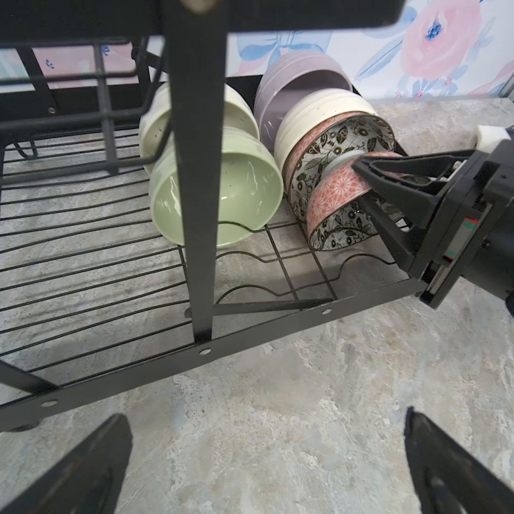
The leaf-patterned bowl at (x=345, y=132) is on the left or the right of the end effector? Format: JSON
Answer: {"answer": "right"}
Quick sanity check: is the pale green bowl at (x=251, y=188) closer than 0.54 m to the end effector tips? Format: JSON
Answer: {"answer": true}
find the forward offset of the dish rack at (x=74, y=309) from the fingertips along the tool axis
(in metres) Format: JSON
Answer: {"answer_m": 0.147}
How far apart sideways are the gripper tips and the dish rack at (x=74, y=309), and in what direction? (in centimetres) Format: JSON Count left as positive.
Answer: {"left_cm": 17.3}
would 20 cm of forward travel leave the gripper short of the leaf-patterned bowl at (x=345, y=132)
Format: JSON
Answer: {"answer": true}
